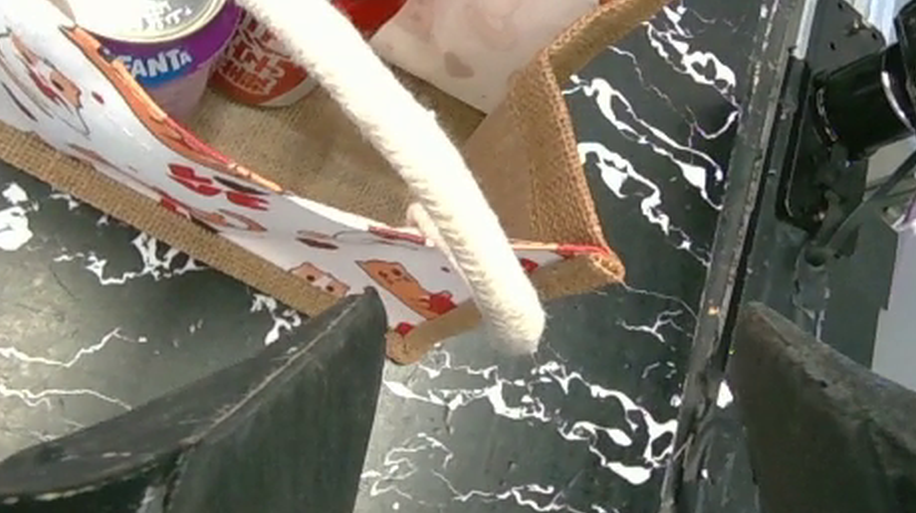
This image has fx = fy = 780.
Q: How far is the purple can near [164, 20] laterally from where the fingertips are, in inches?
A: 4.4 inches to the left.
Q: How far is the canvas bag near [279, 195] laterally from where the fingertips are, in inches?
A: 2.6 inches to the left.
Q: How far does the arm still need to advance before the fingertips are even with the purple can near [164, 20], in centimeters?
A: Approximately 10.0 centimeters.
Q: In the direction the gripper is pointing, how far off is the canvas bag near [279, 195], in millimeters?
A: Approximately 44 millimeters.
